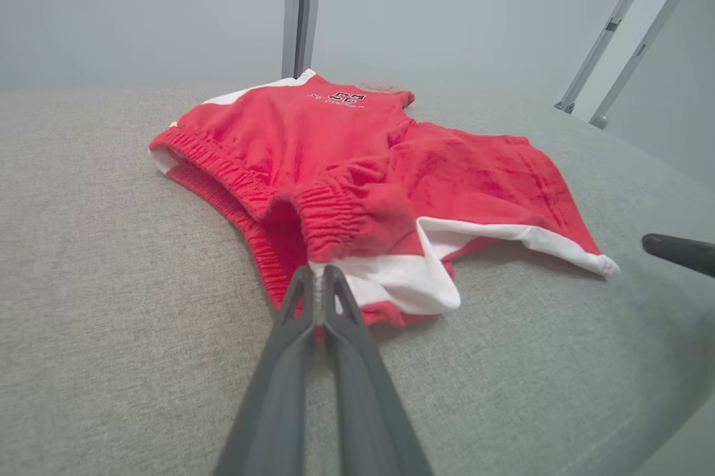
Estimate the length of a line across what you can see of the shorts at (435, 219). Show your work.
Real size ≈ 31.0 cm
Endpoints: (150, 156), (614, 260)
Apparent size = √((614 - 150)² + (260 - 156)²) = 476 px
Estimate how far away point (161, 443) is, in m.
0.12
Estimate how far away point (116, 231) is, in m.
0.18
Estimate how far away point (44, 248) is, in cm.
16.1
